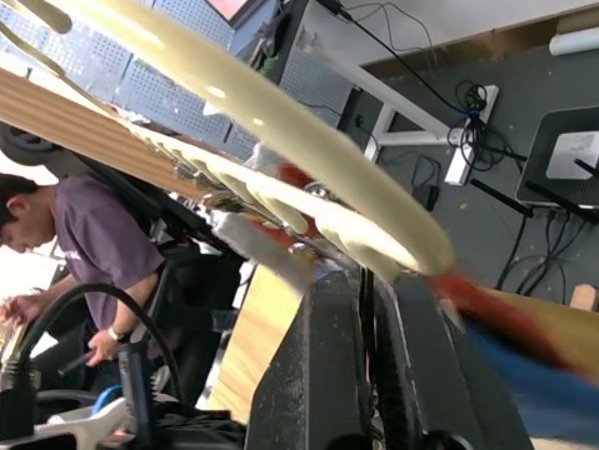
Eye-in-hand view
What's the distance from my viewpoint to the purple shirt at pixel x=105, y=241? ~46.0 inches
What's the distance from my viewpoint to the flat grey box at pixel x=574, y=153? ~40.2 inches
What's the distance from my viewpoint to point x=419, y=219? ~2.5 inches
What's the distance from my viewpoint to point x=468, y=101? ~53.8 inches
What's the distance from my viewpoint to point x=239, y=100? ~2.3 inches
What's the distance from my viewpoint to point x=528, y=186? ~41.4 inches
